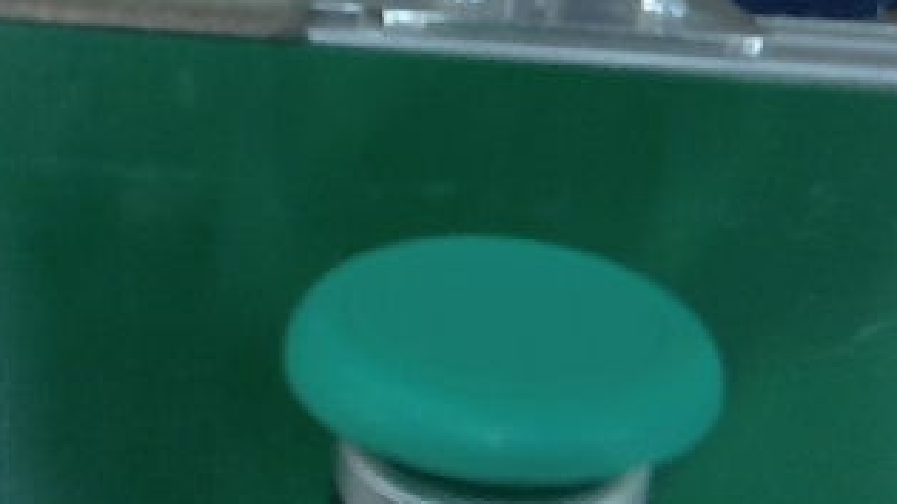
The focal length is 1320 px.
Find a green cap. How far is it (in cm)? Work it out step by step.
Position in the image: (479, 360)
Endpoints: (286, 361), (719, 361)
Size in the image = 719 − 286 = 433 px
Actual size ≈ 4.1 cm
Distance = focal length × actual size / size in the image = 1320 × 4.1 / 433 = 12.5 cm
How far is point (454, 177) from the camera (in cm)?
15.6
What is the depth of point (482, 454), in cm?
11.7
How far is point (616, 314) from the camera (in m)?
0.131
